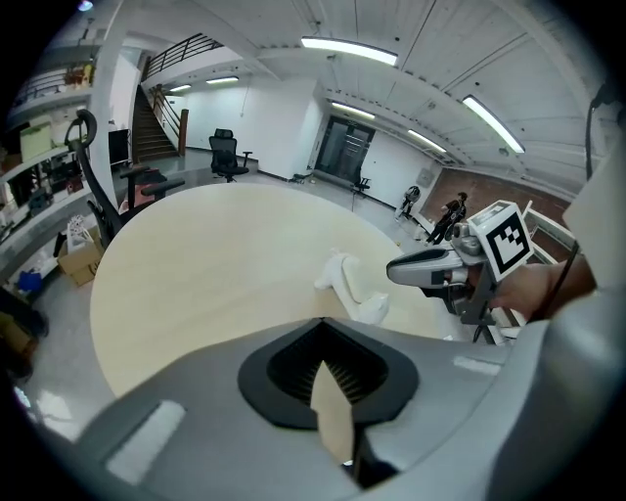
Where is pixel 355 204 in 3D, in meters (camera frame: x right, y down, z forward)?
(1.148, -1.312, 4.135)

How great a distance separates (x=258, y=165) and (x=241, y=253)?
181.75 inches

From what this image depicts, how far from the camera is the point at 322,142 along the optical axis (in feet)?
16.660

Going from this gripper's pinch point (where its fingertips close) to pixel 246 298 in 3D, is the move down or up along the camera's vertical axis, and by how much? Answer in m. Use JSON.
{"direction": "down", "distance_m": 0.032}

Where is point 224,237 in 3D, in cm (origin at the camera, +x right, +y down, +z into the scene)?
(-22.7, -2.9, 33.1)

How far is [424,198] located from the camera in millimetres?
5155

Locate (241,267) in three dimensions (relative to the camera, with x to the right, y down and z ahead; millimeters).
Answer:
(-152, 38, 279)

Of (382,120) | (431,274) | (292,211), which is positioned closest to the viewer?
(431,274)

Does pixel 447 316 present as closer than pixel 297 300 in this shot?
No

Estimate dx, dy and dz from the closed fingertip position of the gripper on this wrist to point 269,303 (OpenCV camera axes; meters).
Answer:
(-0.088, 0.041, 0.128)

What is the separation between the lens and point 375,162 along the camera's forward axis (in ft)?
16.494

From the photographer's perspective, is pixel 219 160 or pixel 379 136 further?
pixel 379 136

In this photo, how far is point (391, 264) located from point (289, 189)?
0.738 metres

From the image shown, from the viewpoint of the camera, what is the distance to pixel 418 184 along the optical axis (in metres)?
4.977

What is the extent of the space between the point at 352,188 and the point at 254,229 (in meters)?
5.810

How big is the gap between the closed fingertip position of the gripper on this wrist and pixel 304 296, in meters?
0.170

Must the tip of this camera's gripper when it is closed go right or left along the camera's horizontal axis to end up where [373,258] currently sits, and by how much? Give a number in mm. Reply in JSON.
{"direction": "right", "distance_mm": 179}

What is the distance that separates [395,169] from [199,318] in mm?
6600

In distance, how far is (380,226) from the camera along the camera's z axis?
10.515 ft

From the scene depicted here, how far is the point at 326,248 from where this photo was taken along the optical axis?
1.428ft

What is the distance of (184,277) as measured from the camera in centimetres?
21.2

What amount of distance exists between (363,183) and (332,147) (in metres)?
1.902

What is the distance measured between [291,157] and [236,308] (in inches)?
169.46

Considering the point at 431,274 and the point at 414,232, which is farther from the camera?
the point at 414,232

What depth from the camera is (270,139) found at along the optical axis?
3.435 m

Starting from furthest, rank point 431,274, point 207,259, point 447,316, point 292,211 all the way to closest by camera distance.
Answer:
point 447,316 → point 292,211 → point 207,259 → point 431,274

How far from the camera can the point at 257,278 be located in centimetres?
27.3
